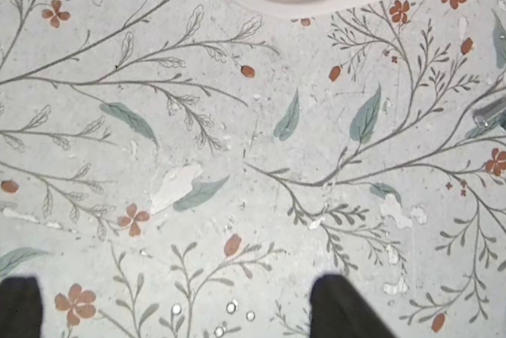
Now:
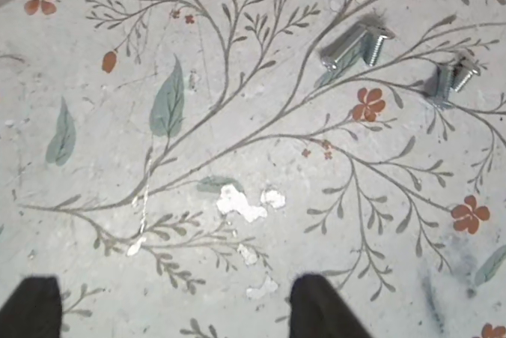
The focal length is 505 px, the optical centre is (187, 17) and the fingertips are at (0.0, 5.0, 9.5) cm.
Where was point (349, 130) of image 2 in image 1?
[480, 177]
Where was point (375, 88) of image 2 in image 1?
[504, 151]
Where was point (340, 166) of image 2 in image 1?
[469, 204]
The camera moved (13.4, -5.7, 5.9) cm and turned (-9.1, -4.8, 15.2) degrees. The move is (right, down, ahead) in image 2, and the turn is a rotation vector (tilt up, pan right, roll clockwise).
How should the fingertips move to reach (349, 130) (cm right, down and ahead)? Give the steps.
In image 1: (480, 177)
Lens distortion: small
Corrected for the turn = (480, 177) rotated by (9.1, 4.8, -15.2) degrees = (554, 10)
Shift in x = 554 - 349 = 205 px
Pixels from centre = 554 - 187 = 367 px
Depth = (focal length · move right - pixels from centre · move ahead) / shift = (505 · 13.4 - 367 · 5.9) / 205 = (6767 - 2165.3) / 205 = 4601.7 / 205 = 22.4 cm
Right of the camera ≈ 7.2 cm
Down from the camera ≈ 4.7 cm
From the fingertips = (right, down, depth) - fingertips = (7.2, 4.7, 22.4) - (0.0, 5.0, 9.5) = (7.2, -0.3, 12.9) cm
Between the fingers? no
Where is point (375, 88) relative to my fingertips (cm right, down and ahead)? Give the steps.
In image 1: (504, 151)
Lens distortion: small
Corrected for the turn = (504, 151) rotated by (9.1, 4.8, -15.2) degrees = (575, -22)
Shift in x = 575 - 375 = 200 px
Pixels from centre = 575 - 187 = 388 px
Depth = (focal length · move right - pixels from centre · move ahead) / shift = (505 · 13.4 - 388 · 5.9) / 200 = (6767 - 2289.2) / 200 = 4477.8 / 200 = 22.4 cm
Right of the camera ≈ 8.4 cm
Down from the camera ≈ 2.9 cm
From the fingertips = (right, down, depth) - fingertips = (8.4, 2.9, 22.4) - (0.0, 5.0, 9.5) = (8.4, -2.1, 12.9) cm
Between the fingers? no
